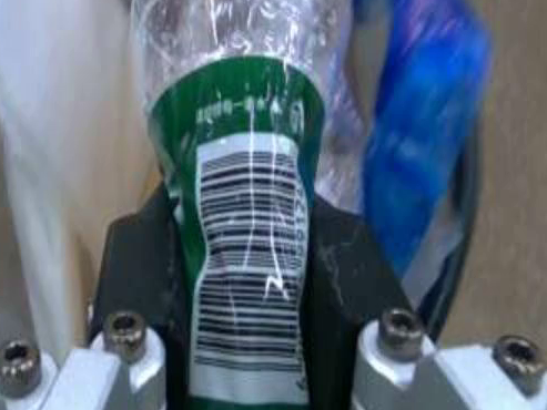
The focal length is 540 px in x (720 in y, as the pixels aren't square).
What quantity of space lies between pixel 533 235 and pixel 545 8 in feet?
0.89

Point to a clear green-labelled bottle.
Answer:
[243, 151]

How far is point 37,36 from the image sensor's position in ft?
0.59

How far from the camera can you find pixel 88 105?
0.666 ft

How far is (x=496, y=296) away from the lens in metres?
0.62

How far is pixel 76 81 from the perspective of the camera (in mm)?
197

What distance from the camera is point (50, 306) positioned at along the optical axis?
0.659ft

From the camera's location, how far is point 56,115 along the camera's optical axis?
191 mm

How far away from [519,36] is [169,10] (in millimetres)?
751

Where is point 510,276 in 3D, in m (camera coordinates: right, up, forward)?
(0.252, -0.059, 0.636)

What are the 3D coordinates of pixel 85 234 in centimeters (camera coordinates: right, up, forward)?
(-7.5, -0.9, 20.8)

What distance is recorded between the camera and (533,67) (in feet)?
2.47

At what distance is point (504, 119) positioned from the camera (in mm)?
717

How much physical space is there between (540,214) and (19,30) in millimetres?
630
